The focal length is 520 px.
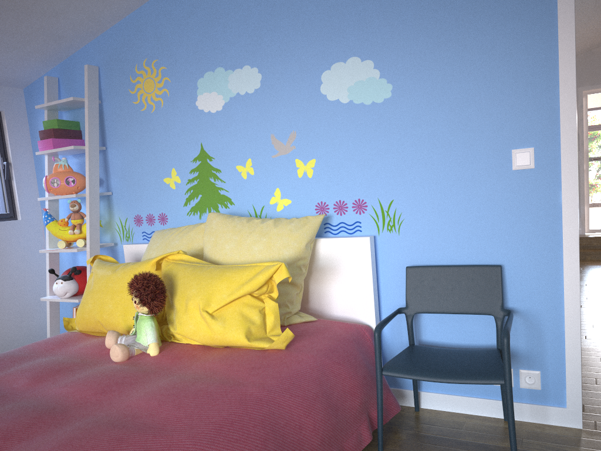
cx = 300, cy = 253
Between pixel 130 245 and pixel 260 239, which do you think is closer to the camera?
pixel 260 239

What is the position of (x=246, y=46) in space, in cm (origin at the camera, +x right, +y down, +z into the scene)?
(-27, -102, 256)

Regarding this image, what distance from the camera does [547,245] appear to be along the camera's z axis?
80.6 inches

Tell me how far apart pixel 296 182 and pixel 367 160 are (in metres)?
0.38

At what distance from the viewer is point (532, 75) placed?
1.98m

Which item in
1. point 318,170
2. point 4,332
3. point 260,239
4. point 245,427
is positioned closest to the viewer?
point 245,427

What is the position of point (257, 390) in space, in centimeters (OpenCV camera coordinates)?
(-13, 43, 164)

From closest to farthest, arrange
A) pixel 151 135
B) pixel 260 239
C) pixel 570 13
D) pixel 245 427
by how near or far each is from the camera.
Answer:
pixel 245 427, pixel 570 13, pixel 260 239, pixel 151 135

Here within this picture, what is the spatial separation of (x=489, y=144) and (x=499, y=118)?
0.11 meters

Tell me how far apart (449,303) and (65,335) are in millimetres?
1736

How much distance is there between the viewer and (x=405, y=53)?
7.21ft

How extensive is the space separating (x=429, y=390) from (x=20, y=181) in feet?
9.27

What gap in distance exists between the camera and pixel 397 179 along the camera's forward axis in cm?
229

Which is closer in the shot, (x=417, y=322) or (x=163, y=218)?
(x=417, y=322)

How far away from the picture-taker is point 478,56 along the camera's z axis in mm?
2062

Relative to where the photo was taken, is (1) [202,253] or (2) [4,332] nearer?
(1) [202,253]

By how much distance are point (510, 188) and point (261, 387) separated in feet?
4.12

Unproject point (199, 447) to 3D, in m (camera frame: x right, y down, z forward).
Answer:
(-0.26, 0.50, 1.34)

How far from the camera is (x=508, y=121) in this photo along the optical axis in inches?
80.6

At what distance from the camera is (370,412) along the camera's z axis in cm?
205

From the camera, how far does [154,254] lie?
2591mm

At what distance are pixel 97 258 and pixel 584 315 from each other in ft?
13.4

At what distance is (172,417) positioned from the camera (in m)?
1.44
